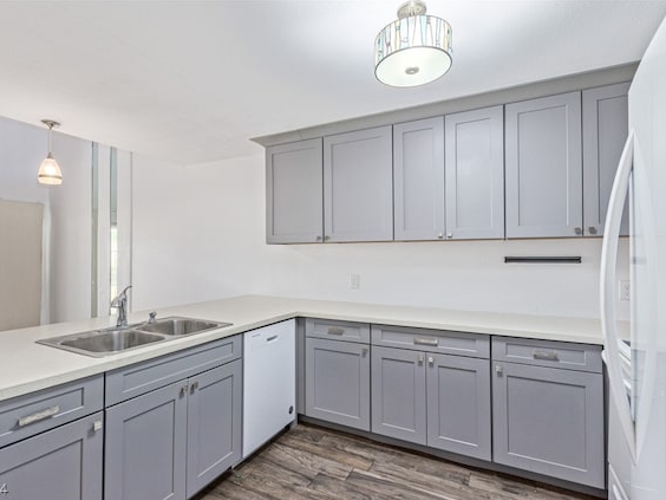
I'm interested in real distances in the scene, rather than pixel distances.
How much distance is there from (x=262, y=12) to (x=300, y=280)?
216 cm

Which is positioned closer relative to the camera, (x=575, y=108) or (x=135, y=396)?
(x=135, y=396)

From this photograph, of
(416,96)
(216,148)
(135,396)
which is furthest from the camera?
(216,148)

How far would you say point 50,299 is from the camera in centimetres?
454

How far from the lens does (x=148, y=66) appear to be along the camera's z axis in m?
1.77

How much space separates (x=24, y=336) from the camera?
1615 mm

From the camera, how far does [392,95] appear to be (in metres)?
2.16

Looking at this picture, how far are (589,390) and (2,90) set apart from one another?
3.66m

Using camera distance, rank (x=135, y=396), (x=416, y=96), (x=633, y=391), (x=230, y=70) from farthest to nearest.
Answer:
(x=416, y=96)
(x=230, y=70)
(x=135, y=396)
(x=633, y=391)

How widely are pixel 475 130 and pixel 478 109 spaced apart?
0.13 m

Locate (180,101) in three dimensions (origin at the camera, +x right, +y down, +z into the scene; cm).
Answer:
(-100, -97, 220)

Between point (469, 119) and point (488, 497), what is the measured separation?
2.18m

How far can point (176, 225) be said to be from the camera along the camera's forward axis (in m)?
3.83

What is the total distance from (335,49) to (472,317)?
5.80 ft

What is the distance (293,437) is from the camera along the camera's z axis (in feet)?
7.86

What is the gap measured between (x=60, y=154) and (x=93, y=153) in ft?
2.38

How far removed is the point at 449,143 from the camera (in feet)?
7.58

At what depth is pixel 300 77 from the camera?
6.28ft

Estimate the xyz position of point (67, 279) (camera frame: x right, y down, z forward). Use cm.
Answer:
(-360, 40, 450)

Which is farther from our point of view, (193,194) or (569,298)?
(193,194)

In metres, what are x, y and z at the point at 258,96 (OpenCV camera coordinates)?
(-0.48, -0.96, 2.14)

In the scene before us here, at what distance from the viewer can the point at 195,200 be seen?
3717 mm

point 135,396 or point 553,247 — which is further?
point 553,247
